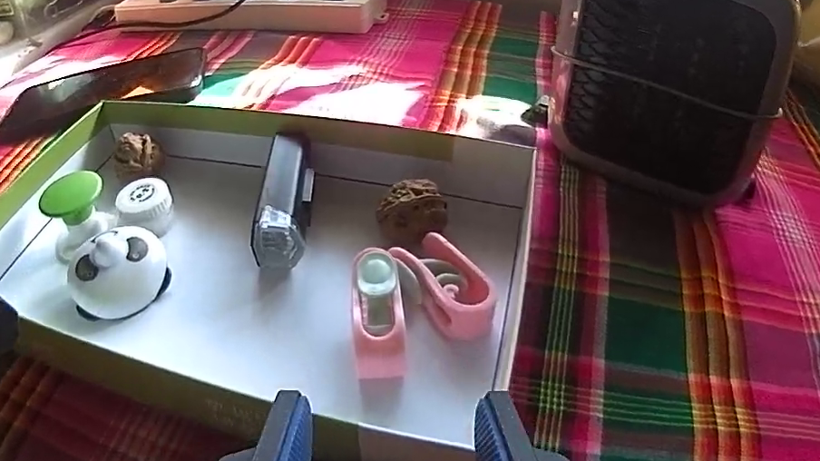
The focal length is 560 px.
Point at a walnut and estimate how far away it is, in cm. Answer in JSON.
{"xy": [414, 209], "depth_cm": 22.9}
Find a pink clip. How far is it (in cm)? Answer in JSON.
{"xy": [379, 328], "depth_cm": 19.3}
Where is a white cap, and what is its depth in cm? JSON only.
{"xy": [147, 204], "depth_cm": 24.0}
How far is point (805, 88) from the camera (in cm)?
40.6
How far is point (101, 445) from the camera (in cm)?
17.7
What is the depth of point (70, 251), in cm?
24.1
